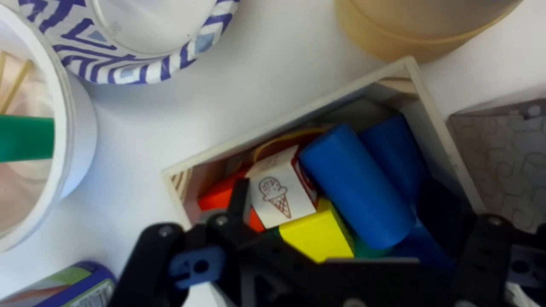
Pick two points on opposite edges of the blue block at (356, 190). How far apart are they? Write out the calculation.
Actual size ≈ 2.8 cm
Endpoints: (336, 206), (382, 172)
Size in the image = √((382 - 336)² + (206 - 172)²) = 57 px
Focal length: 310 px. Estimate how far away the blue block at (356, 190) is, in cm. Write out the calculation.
Distance = focal length · actual size / size in the image = 310 · 2.8 / 57 = 15.2 cm
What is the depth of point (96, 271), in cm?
22.4
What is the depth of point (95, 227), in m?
0.23
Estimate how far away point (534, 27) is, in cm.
18.1
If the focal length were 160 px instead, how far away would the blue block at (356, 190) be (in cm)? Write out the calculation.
Distance = focal length · actual size / size in the image = 160 · 2.8 / 57 = 7.9 cm
